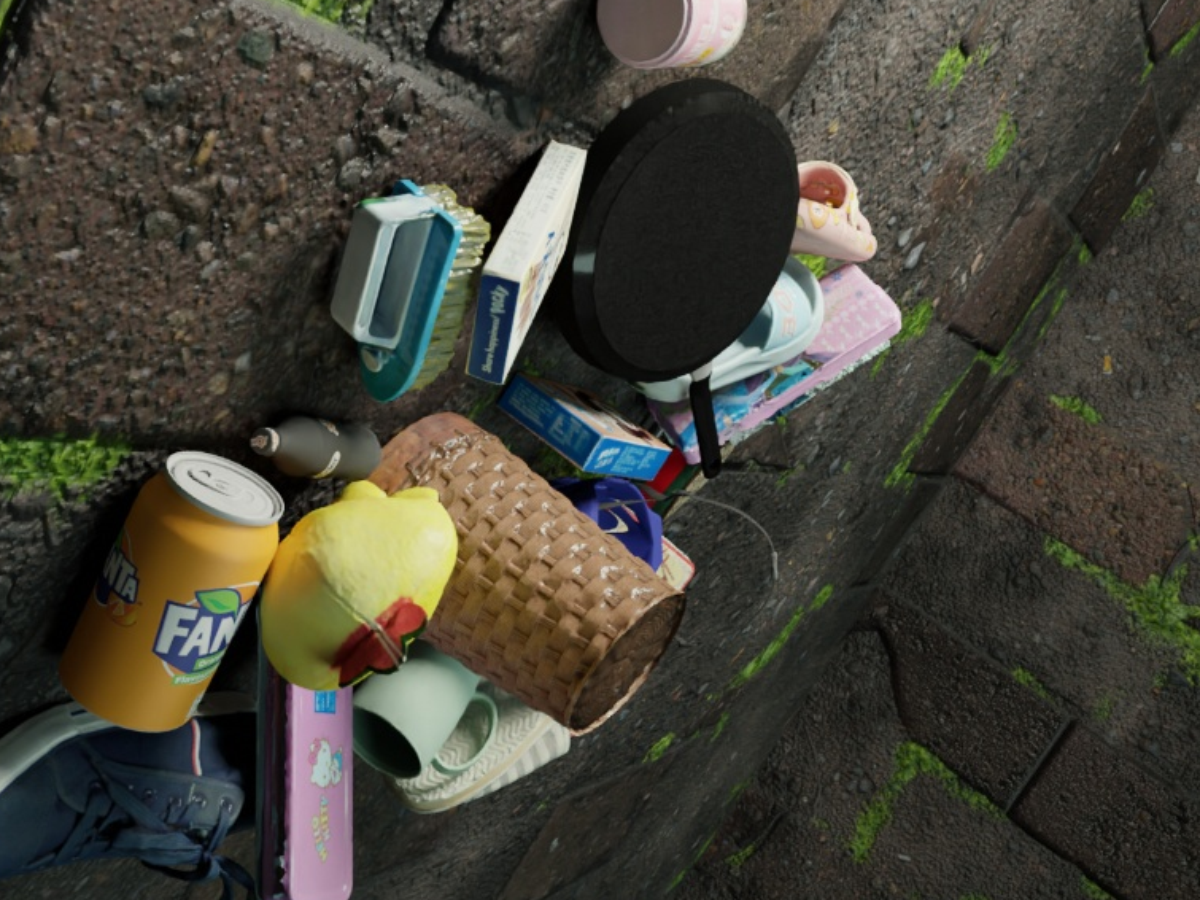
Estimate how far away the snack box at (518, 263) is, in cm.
89.9
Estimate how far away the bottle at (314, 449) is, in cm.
87.3
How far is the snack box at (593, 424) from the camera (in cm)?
113.0
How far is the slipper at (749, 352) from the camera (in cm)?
122.0
